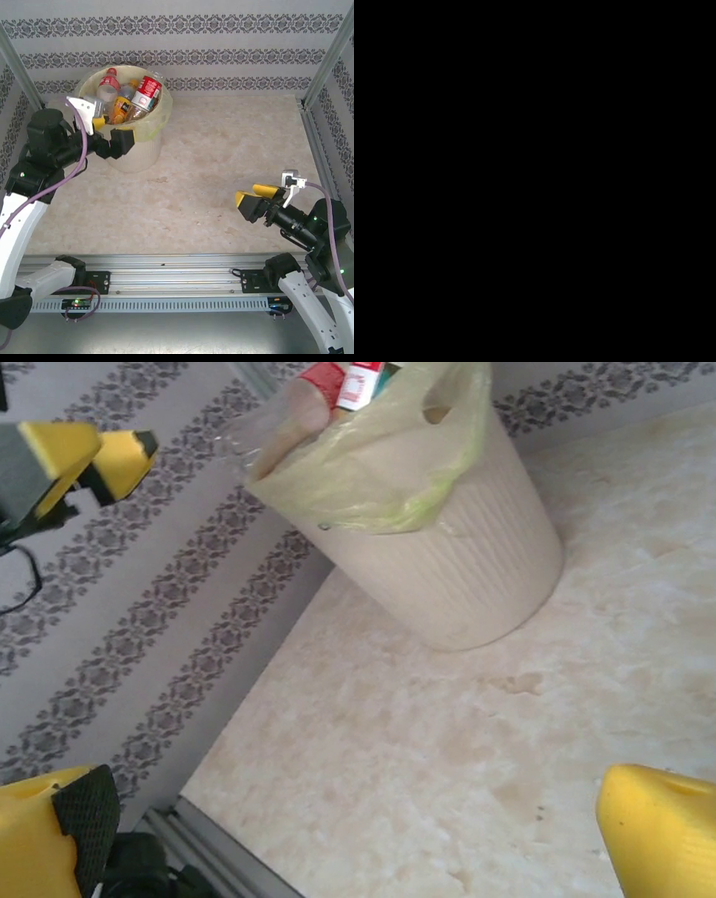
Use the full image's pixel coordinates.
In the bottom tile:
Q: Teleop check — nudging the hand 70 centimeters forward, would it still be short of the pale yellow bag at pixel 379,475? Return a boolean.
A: false
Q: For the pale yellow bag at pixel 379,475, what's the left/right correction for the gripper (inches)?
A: Close to 0.9 inches to the right.
